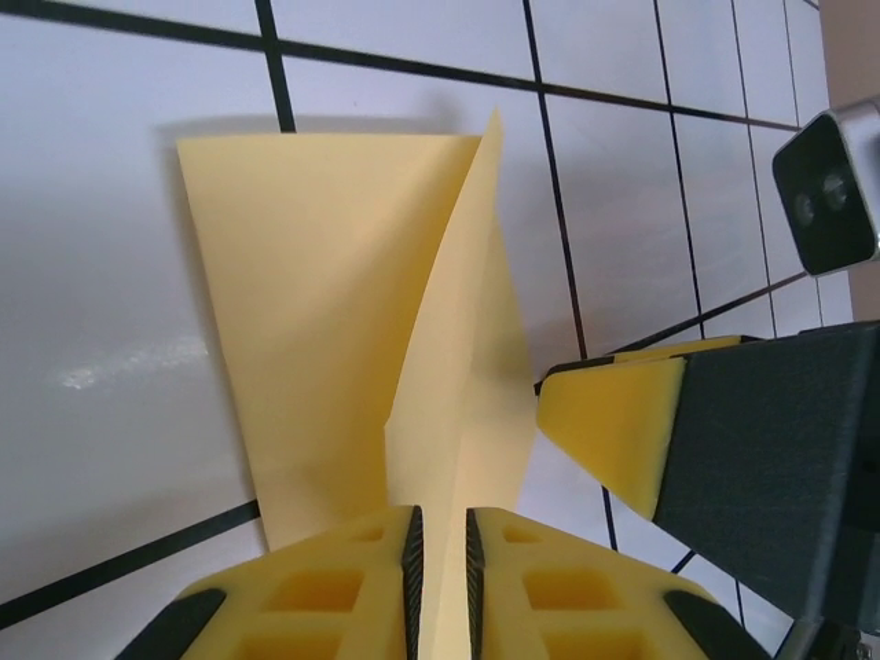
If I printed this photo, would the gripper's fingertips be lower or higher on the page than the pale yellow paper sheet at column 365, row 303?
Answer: The gripper's fingertips are lower in the photo.
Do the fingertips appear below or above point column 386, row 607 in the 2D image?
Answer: In the 2D image, the fingertips are above point column 386, row 607.
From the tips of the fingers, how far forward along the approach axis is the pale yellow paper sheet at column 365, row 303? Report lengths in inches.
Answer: 2.2in ahead.
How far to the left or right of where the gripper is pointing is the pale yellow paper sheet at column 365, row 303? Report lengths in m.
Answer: Around 0.020m to the left.
